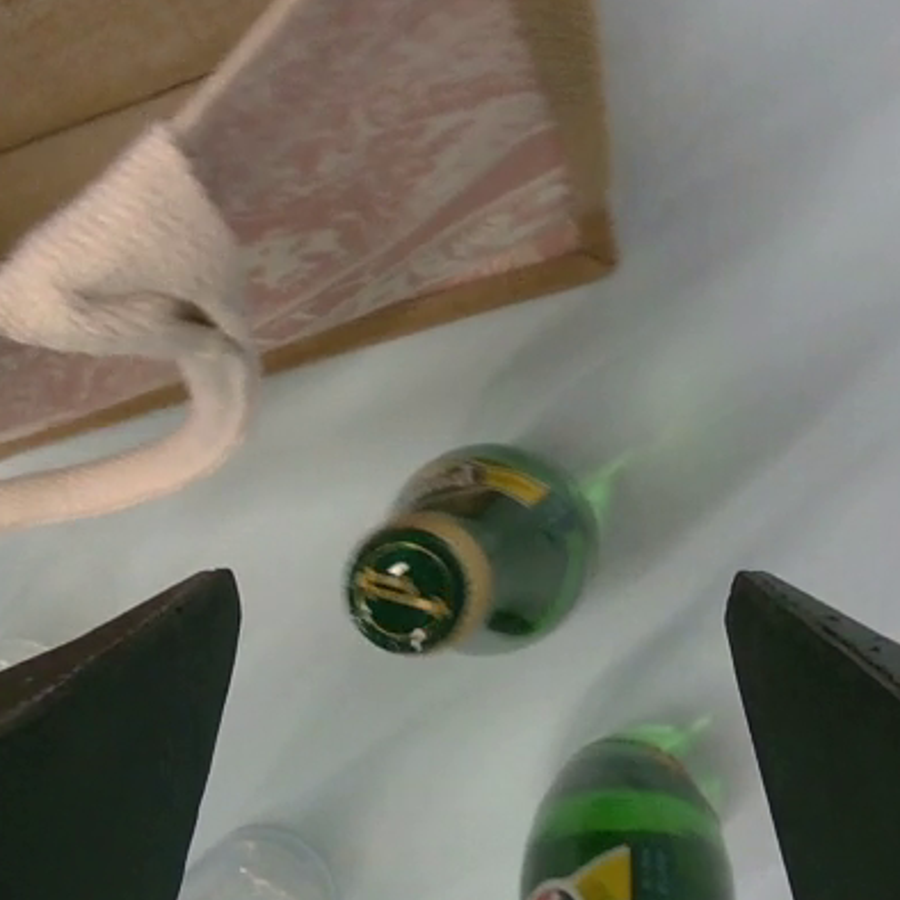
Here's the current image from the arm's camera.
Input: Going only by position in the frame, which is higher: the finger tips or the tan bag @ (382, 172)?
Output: The tan bag @ (382, 172) is higher in the frame.
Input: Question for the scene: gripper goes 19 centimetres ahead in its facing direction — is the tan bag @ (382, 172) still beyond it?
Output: no
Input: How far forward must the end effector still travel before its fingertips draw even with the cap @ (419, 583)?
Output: 1.3 centimetres ahead.
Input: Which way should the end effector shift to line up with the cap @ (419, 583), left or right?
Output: Left.
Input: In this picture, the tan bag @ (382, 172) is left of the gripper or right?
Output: I'd say left.
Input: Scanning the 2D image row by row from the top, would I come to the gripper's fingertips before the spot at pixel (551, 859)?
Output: Yes.
